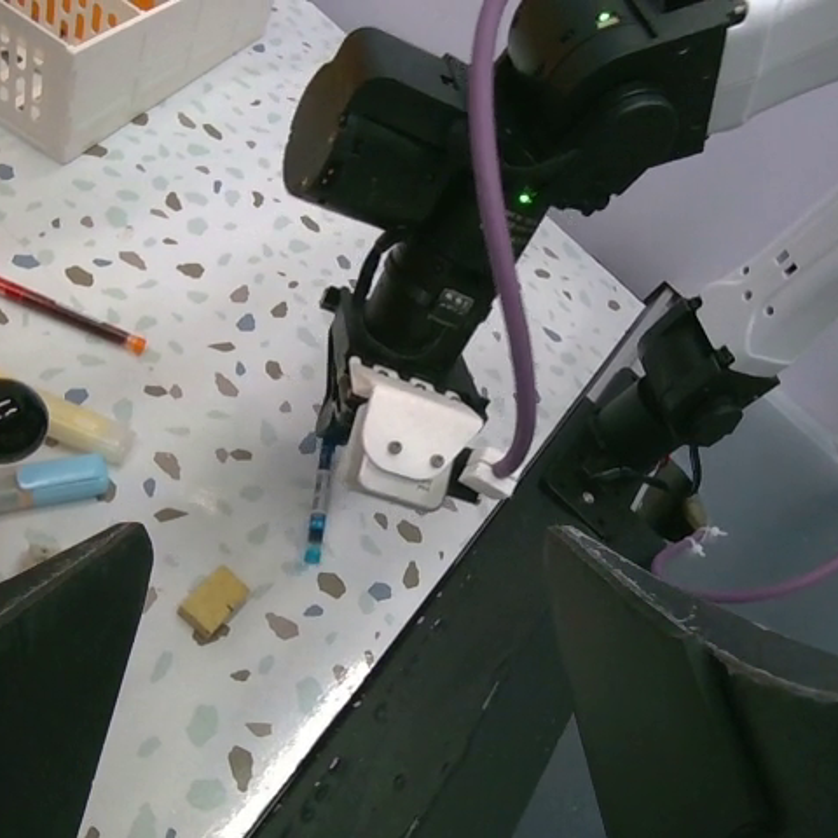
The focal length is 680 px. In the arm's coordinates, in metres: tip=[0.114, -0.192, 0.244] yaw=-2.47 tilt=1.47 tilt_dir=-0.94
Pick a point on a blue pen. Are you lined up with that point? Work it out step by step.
Blue pen: at (323, 484)
Where the gripper would land if lowered straight down: (159, 739)
Error right in the image: about 0.074 m
Error up in the image: about 0.156 m
Image right, in the arm's axes = (cos(yaw), sin(yaw)) = (cos(-2.47), sin(-2.47)) = (-0.783, -0.622)
Image up, in the arm's axes = (-sin(yaw), cos(yaw)) = (0.622, -0.783)
Move = error right * image right + error up * image up = 0.074 * (-0.783, -0.622) + 0.156 * (0.622, -0.783) = (0.039, -0.168) m
Target = tip + move = (0.114, -0.192) + (0.039, -0.168) = (0.153, -0.360) m
Distance to move = sqrt(0.039^2 + (-0.168)^2) = 0.172 m
Lined up (within 0.02 m)? 0.172 >= 0.02, so no
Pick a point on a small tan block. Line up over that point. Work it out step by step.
Small tan block: at (219, 597)
Where the gripper would land if lowered straight down: (159, 739)
Error right in the image: about 0.016 m
Error up in the image: about 0.069 m
Image right, in the arm's axes = (cos(yaw), sin(yaw)) = (cos(-2.47), sin(-2.47)) = (-0.783, -0.622)
Image up, in the arm's axes = (-sin(yaw), cos(yaw)) = (0.622, -0.783)
Move = error right * image right + error up * image up = 0.016 * (-0.783, -0.622) + 0.069 * (0.622, -0.783) = (0.030, -0.064) m
Target = tip + move = (0.114, -0.192) + (0.030, -0.064) = (0.144, -0.256) m
Distance to move = sqrt(0.030^2 + (-0.064)^2) = 0.071 m
Lined up before moving (within 0.02 m)? 0.071 >= 0.02, so no
